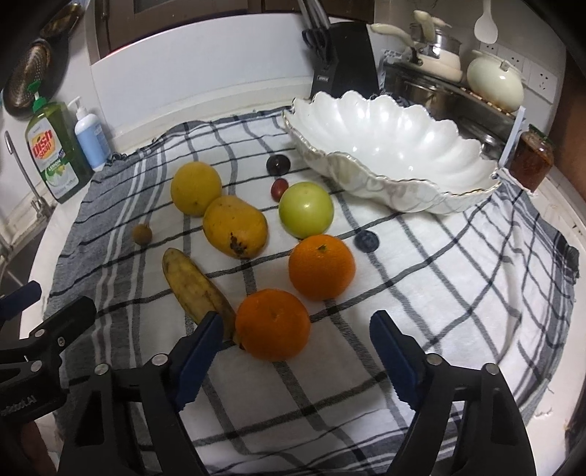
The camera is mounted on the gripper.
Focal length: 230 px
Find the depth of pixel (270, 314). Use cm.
~12 cm
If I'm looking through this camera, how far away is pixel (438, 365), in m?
~0.06 m
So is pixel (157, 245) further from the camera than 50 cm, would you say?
No
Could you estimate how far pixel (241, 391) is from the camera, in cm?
~12 cm
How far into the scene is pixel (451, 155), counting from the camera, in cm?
~27 cm
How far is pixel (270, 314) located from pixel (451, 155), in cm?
~35 cm
